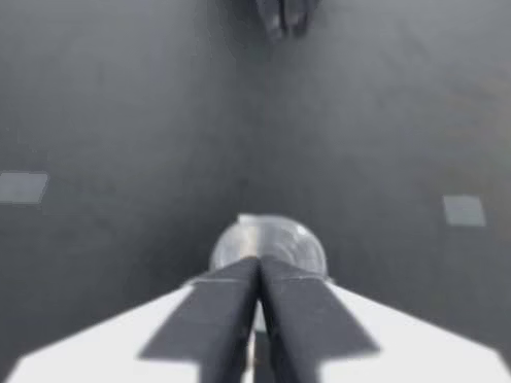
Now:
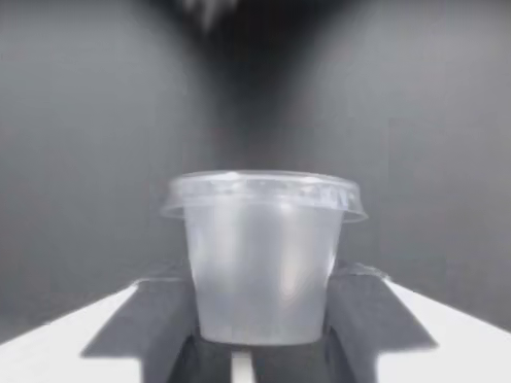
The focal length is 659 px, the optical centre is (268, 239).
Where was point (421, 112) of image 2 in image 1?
out of view
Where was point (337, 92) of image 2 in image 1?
out of view
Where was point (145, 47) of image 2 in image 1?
out of view
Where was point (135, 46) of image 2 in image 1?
out of view
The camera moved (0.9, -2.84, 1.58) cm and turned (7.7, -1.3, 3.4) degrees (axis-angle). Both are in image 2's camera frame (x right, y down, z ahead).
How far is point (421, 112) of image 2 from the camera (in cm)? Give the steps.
Same point in image 1: out of view, so can't triangulate
Depth by eye ≈ 31.4 cm
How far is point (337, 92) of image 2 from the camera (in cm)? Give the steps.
Same point in image 1: out of view, so can't triangulate
Depth by eye ≈ 31.6 cm
